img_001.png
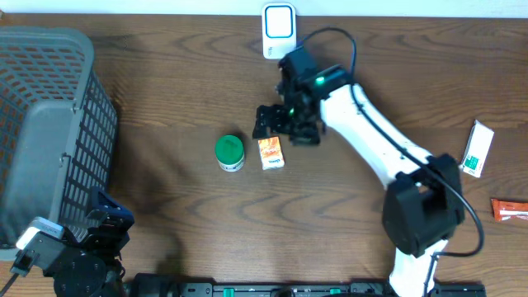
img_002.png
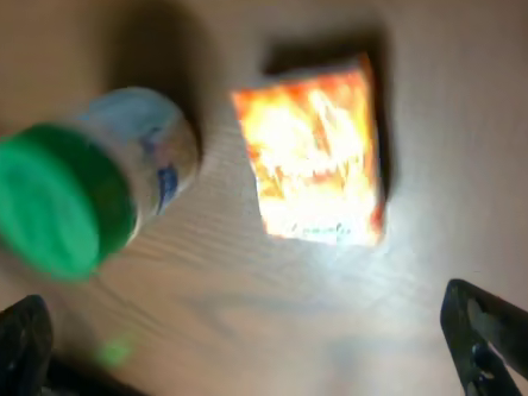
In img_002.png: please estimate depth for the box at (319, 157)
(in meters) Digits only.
0.152
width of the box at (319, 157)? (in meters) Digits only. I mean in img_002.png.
0.052
